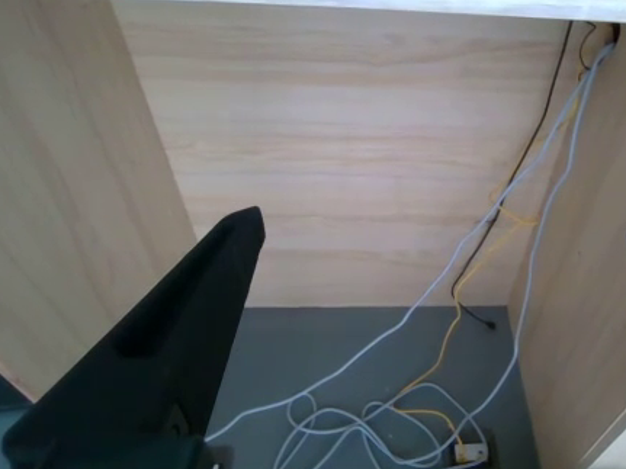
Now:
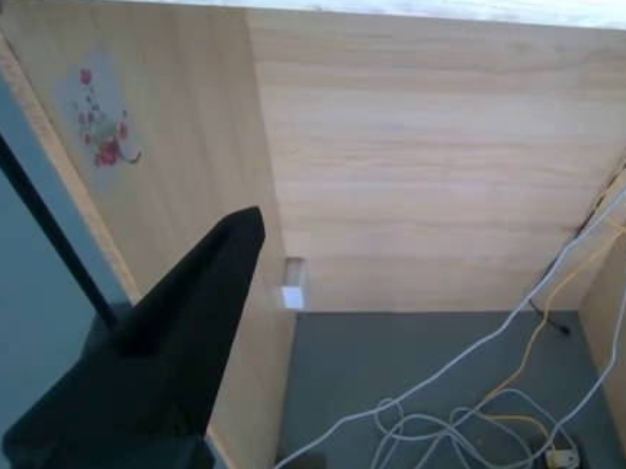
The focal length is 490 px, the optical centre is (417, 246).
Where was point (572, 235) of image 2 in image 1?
[486, 229]
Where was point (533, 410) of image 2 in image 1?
[447, 404]
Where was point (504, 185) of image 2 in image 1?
[405, 177]
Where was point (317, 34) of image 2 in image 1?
[186, 26]
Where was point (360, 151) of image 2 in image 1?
[253, 143]
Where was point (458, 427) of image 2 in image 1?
[368, 421]
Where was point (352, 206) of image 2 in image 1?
[256, 198]
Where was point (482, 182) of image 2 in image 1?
[382, 174]
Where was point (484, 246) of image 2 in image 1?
[397, 239]
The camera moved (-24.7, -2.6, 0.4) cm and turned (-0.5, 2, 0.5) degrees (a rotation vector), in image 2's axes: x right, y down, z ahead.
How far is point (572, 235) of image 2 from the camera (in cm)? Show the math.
Match in image 1: (486, 229)
Lens distortion: small
Corrected for the turn = (486, 229) rotated by (0.5, -2, -0.5) degrees = (468, 224)
Parallax in x = 468 - 572 = -104 px
Pixels from centre = 468 - 417 = 51 px
Depth = (focal length * move right - pixels from centre * move ahead) / parallax = (490 * (-24.7) - 51 * 0.4) / (-104) = (-12103 - 20.4) / (-104) = -12123.4 / (-104) = 116.6 cm
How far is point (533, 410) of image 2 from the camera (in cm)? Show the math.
Match in image 1: (447, 404)
Lens distortion: small
Corrected for the turn = (447, 404) rotated by (0.5, -2, -0.5) degrees = (431, 399)
Parallax in x = 431 - 533 = -102 px
Pixels from centre = 431 - 417 = 14 px
Depth = (focal length * move right - pixels from centre * move ahead) / parallax = (490 * (-24.7) - 14 * 0.4) / (-102) = (-12103 - 5.6) / (-102) = -12108.6 / (-102) = 118.7 cm
